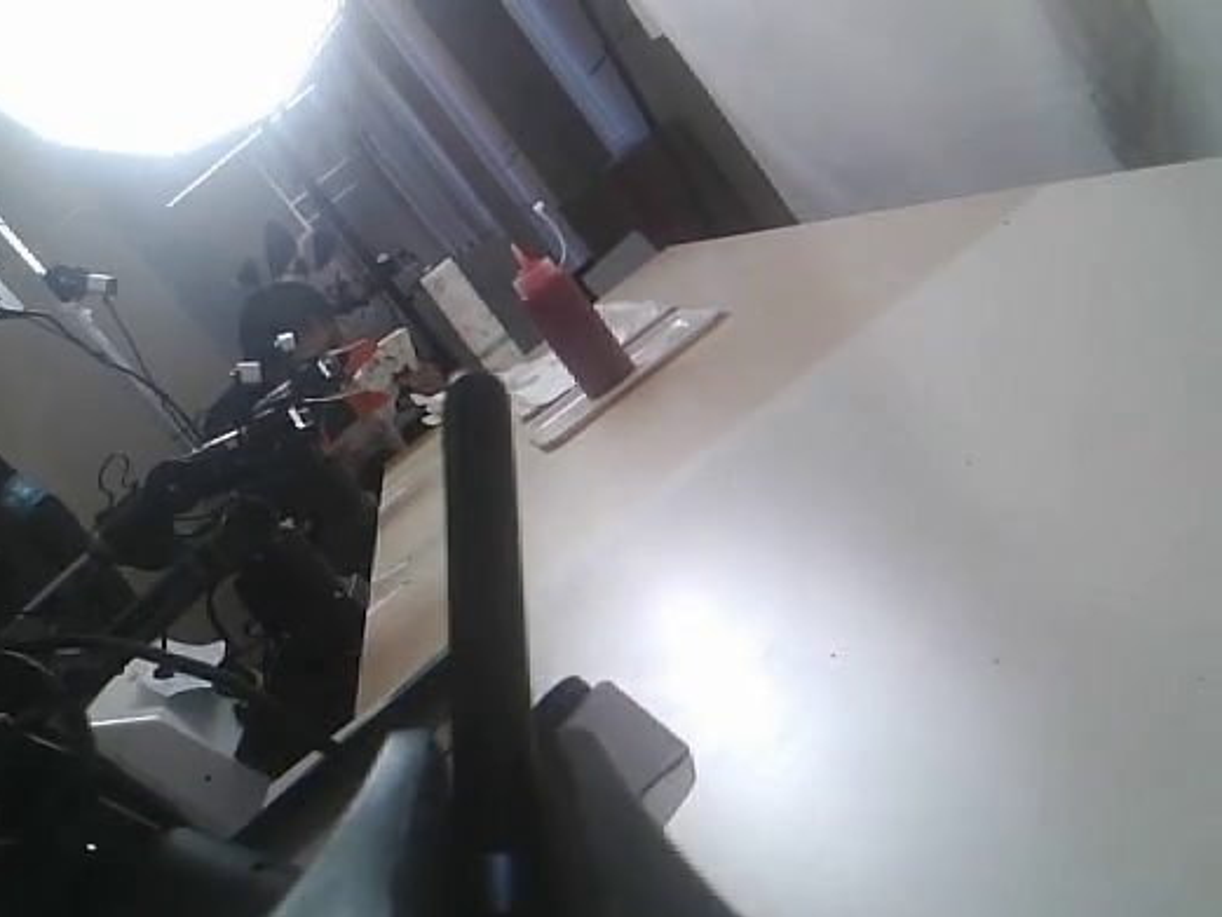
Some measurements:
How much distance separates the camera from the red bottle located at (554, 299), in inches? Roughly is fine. 55 inches
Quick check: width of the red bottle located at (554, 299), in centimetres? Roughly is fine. 7 centimetres
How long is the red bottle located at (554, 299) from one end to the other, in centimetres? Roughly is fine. 20 centimetres
